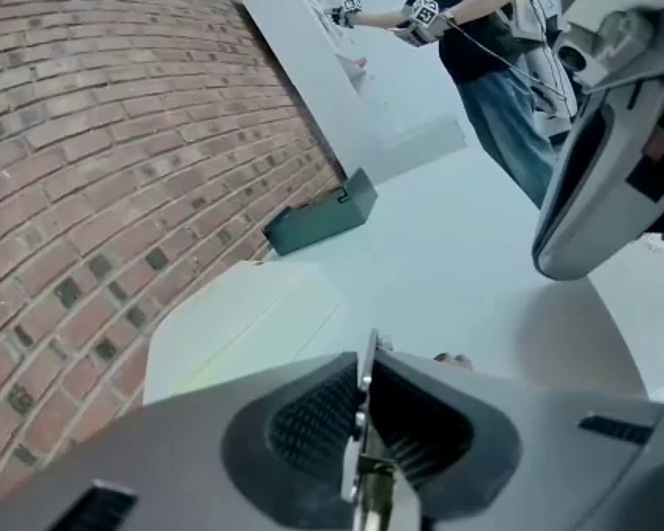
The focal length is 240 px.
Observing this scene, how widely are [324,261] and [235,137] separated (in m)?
0.587

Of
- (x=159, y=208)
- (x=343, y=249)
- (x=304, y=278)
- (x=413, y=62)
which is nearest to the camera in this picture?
(x=304, y=278)

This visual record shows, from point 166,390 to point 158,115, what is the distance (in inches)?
25.59

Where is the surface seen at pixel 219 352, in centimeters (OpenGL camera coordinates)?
(-10.2, -8.0, -20.5)

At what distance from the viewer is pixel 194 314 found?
34.2 cm

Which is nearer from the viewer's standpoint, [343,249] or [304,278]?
[304,278]

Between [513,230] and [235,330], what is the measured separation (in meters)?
0.295

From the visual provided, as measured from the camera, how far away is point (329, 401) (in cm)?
9.2

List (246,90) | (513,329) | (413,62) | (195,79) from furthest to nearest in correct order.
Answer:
(413,62)
(246,90)
(195,79)
(513,329)

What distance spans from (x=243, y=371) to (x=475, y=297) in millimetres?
216

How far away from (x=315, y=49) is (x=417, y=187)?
92.8 centimetres

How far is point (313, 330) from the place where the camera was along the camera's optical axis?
25.8cm

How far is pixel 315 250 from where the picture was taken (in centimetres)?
47.5

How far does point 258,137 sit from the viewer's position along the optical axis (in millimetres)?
789

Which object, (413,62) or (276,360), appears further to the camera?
(413,62)

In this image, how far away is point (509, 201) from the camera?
0.236 metres

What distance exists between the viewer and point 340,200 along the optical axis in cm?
43.0

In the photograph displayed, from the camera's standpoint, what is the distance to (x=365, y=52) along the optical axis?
1.450m

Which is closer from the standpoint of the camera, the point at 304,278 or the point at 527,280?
the point at 527,280

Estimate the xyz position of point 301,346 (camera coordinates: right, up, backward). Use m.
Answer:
(-0.033, -0.086, -0.248)

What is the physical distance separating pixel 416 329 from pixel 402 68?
2.101 meters

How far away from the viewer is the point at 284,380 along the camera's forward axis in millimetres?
86

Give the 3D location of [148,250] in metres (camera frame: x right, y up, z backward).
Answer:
(-0.386, 0.023, -0.443)
